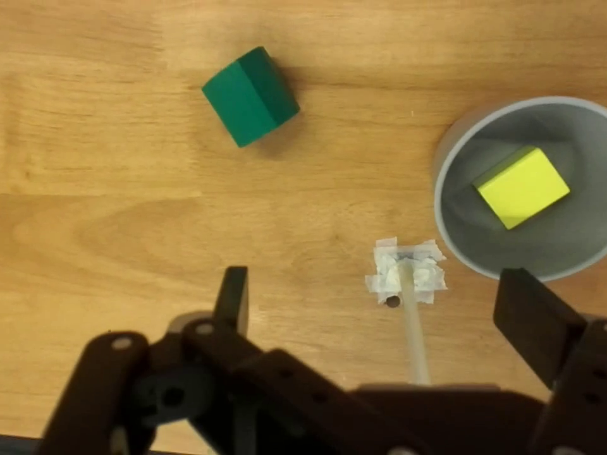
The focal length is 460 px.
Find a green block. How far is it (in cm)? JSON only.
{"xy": [251, 97], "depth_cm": 23.0}
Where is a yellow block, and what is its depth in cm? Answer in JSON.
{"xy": [523, 189], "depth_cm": 22.2}
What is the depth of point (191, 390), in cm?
11.5
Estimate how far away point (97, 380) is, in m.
0.095
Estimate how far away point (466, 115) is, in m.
0.237
